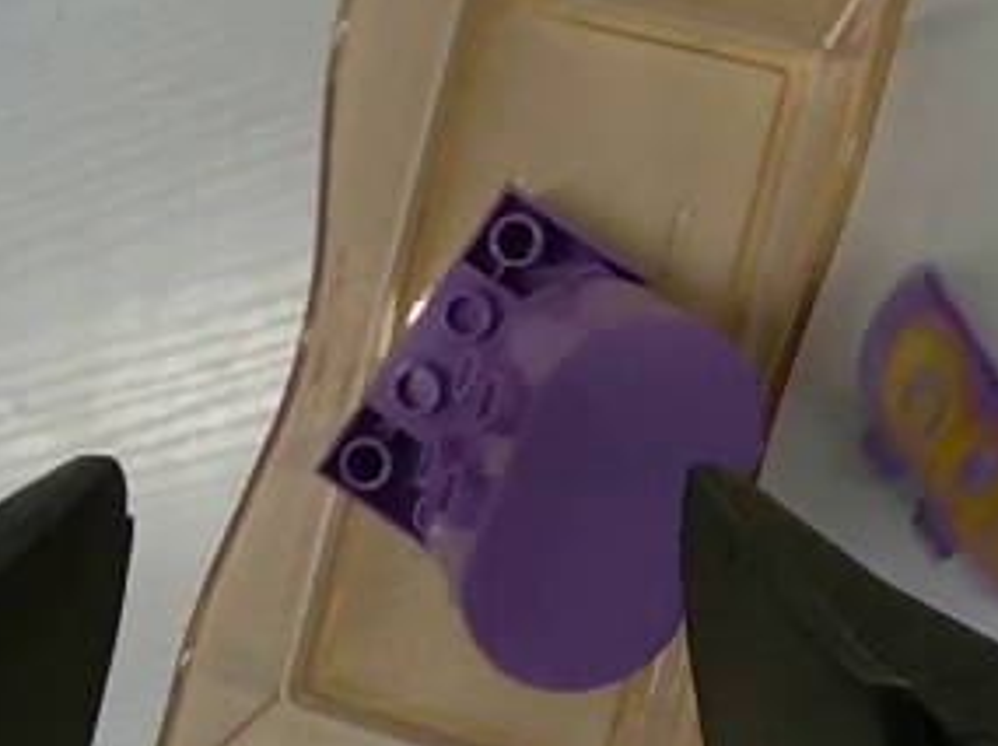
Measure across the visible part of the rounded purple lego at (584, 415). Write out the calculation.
Real size ≈ 5.4 cm
Edges: (458, 605), (662, 299)
Apparent size = √((662 − 458)² + (605 − 299)²) = 368 px
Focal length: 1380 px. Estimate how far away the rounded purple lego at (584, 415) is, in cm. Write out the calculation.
Depth = focal length × real size / apparent size = 1380 × 5.4 / 368 = 20.3 cm
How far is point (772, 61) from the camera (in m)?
0.258
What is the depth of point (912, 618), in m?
0.099
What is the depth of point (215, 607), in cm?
22.2
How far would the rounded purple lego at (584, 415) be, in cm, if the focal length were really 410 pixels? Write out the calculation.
Depth = focal length × real size / apparent size = 410 × 5.4 / 368 = 6.0 cm
